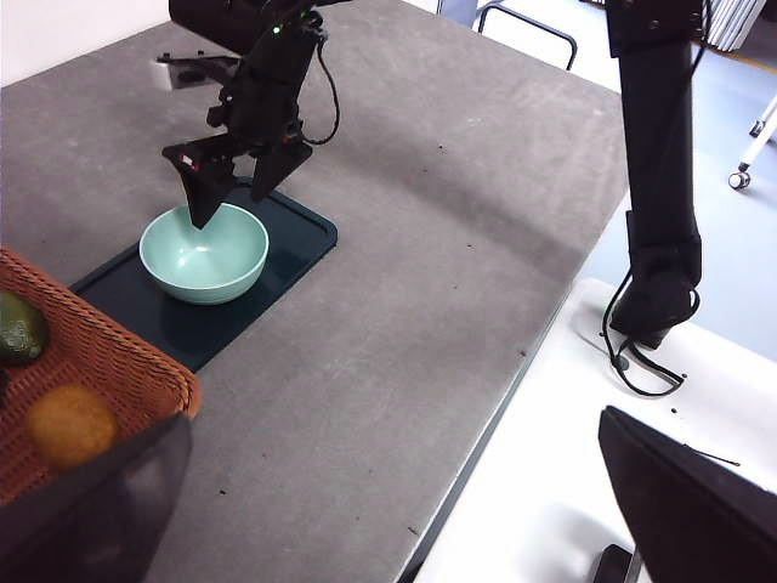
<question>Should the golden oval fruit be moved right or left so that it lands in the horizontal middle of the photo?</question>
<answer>right</answer>
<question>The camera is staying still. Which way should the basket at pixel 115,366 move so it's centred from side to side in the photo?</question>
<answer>right</answer>
